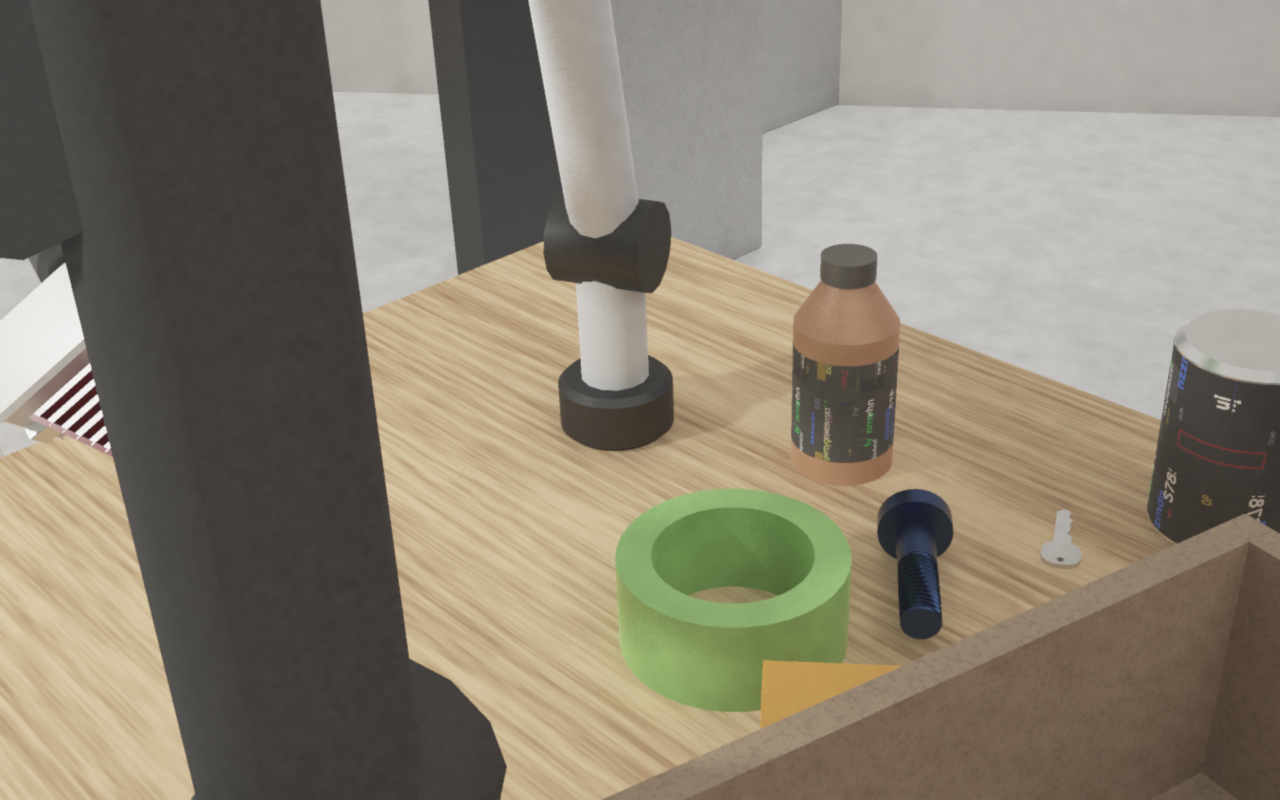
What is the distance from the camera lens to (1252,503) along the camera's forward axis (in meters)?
0.71

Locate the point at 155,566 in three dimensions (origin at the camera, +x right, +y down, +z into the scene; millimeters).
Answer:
(-114, 39, 340)

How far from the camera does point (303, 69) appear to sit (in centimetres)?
29.4

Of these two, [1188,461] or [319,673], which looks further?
[1188,461]

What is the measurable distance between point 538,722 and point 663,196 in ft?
5.88

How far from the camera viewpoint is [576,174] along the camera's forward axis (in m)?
0.76

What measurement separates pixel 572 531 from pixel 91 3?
0.53 metres

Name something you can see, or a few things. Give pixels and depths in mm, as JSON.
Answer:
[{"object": "bottle", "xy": [844, 372], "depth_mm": 770}]

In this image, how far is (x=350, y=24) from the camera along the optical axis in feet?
11.17

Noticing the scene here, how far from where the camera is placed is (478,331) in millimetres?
988

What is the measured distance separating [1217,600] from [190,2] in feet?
1.44

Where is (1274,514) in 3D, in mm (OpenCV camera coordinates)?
(312, 56, 713)

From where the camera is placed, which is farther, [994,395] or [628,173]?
[994,395]

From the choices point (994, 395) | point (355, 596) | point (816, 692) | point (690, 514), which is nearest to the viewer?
point (355, 596)

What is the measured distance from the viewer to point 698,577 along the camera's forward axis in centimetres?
72.3

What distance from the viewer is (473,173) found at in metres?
1.83

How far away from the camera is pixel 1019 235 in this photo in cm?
261.1

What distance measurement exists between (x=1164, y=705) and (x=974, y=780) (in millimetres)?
98
